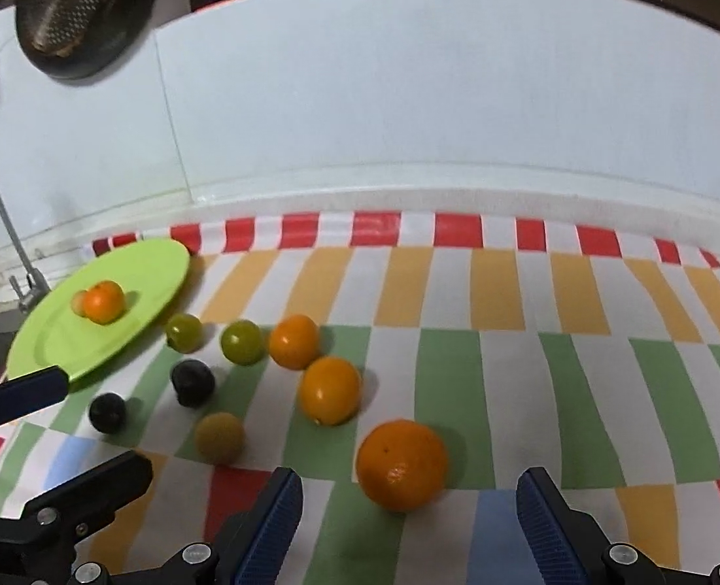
Looking at this photo, is the surface at x=571, y=315 farther from the camera than the surface at x=579, y=123? (yes/no)
no

From the camera's point of view, is the surface at x=258, y=399 or the surface at x=525, y=164 farther away?
the surface at x=525, y=164

In the actual world, the surface at x=165, y=133 is how far from the surface at x=440, y=419? [cm]
approximately 38.1 cm

Is the surface at x=440, y=419 less than 10 cm away from where the picture was taken? (yes/no)
no

Give the depth of the surface at x=165, y=133 relative to the camera. [cm]
approximately 36.5 cm

Given 40 cm, is the surface at x=601, y=478 nearer the camera than that? (yes/no)
yes

